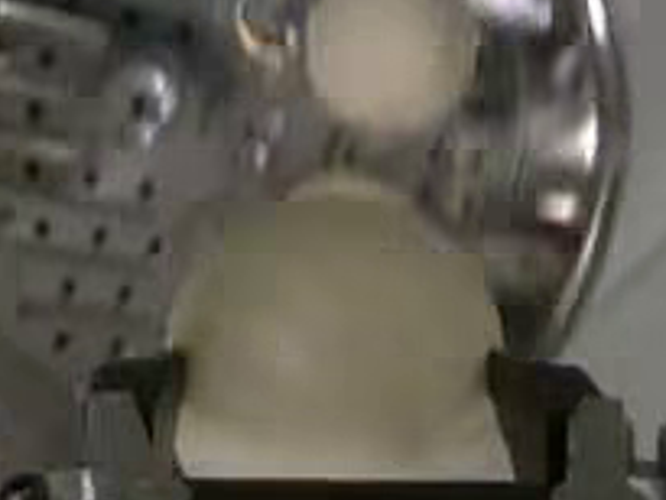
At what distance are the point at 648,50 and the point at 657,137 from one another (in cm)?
6.2

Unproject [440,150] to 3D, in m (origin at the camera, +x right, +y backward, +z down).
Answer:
(0.049, -0.494, -0.047)

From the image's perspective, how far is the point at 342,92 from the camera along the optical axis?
0.444 m

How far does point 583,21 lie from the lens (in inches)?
17.80

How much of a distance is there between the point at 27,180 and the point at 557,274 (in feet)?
0.745

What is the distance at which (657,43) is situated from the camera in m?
0.726

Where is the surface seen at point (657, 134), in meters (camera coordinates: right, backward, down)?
(0.225, -0.744, -0.081)

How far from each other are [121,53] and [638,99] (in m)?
0.419

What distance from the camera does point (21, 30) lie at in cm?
41.2

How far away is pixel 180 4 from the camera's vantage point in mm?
438

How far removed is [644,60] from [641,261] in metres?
0.141

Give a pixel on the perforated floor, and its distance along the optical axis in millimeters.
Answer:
(82, 79), 429 millimeters

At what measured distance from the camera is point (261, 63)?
0.458 metres

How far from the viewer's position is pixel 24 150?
1.395 ft

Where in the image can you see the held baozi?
[326,316]

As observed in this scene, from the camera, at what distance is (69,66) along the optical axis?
0.426m
